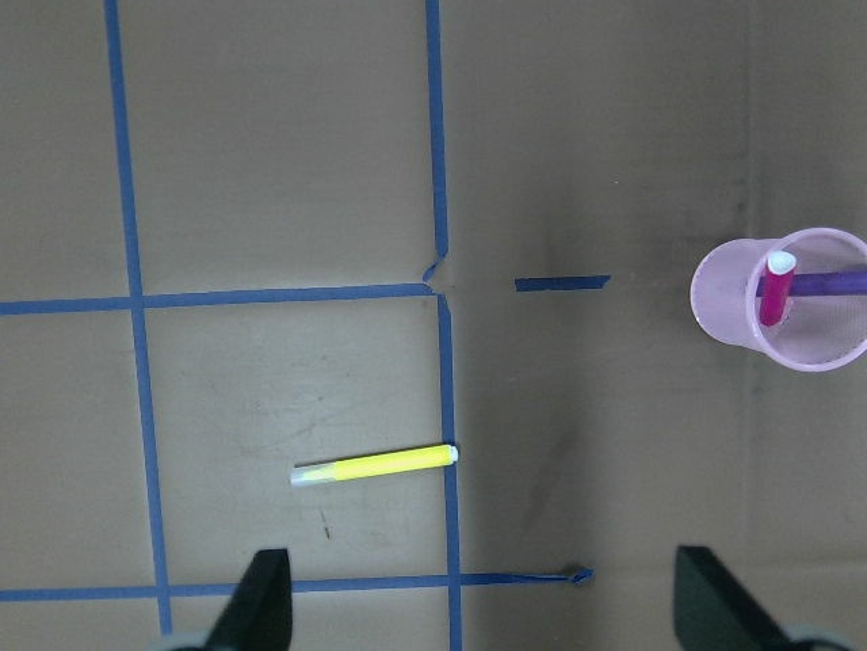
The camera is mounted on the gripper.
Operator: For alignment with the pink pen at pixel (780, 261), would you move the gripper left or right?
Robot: Right.
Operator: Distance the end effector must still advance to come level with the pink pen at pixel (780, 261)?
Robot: 0.220 m.
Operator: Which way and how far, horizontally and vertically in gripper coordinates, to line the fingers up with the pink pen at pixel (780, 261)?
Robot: Right: 0.192 m and up: 0.075 m.
